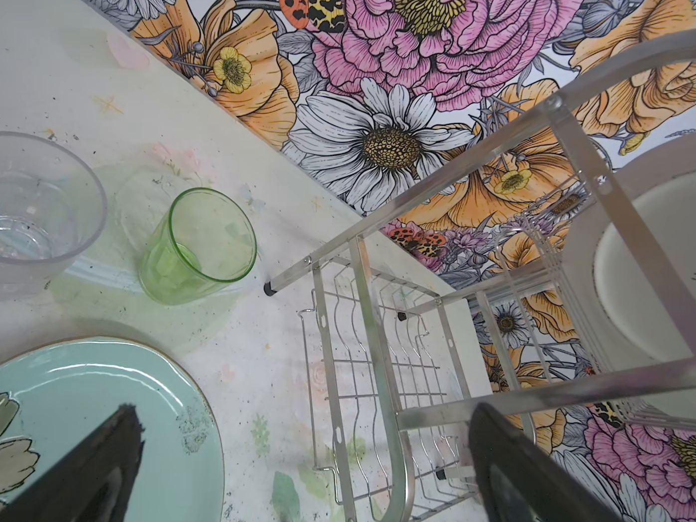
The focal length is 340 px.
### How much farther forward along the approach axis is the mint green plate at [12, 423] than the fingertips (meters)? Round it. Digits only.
0.08

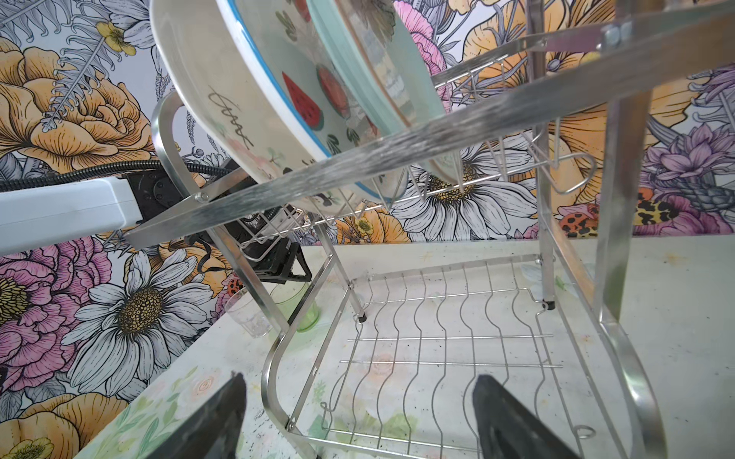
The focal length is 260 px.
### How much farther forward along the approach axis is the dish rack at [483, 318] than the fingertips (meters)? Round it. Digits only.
0.25

